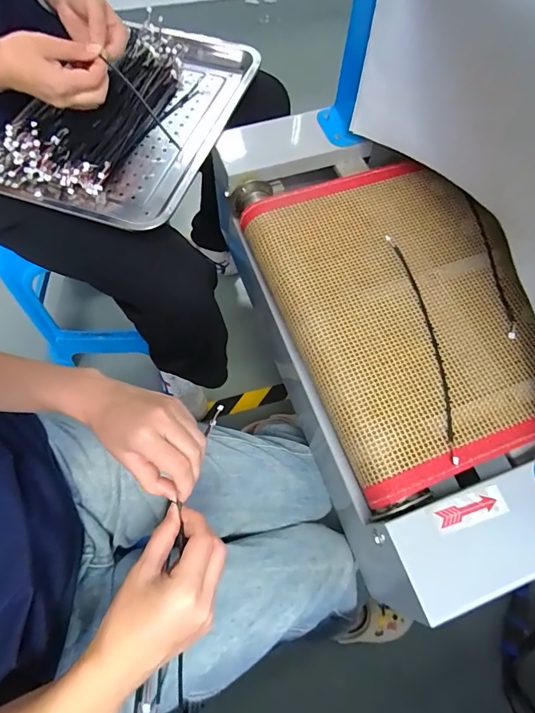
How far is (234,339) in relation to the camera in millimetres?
1117

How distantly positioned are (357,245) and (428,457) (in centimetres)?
26.9

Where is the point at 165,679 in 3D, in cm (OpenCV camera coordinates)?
(-9.5, 30.1, 37.5)

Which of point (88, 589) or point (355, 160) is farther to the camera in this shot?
point (355, 160)

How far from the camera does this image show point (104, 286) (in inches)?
23.63

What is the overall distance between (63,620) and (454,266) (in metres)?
0.549

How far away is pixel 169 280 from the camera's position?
56.3 cm

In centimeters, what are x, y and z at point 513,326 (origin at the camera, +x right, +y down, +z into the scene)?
(28.3, -3.4, 46.4)

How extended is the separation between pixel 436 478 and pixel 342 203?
356 mm

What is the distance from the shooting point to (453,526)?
14.23 inches

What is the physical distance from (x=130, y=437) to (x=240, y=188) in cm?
38.5

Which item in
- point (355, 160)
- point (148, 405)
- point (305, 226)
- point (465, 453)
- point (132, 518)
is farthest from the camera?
point (355, 160)

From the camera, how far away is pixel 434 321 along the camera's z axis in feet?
1.528

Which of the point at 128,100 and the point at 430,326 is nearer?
the point at 430,326

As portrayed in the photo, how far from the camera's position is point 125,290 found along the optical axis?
590 millimetres

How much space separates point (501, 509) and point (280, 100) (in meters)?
0.712

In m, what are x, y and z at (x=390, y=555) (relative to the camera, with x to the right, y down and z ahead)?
(0.162, 0.262, 0.531)

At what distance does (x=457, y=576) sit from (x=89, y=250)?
1.879 feet

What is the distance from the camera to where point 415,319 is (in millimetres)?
465

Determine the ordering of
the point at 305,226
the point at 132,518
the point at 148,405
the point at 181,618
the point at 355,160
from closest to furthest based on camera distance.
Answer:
1. the point at 181,618
2. the point at 148,405
3. the point at 132,518
4. the point at 305,226
5. the point at 355,160

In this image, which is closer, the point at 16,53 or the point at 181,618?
the point at 181,618

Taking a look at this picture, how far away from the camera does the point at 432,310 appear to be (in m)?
0.472

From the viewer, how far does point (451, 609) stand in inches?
13.32
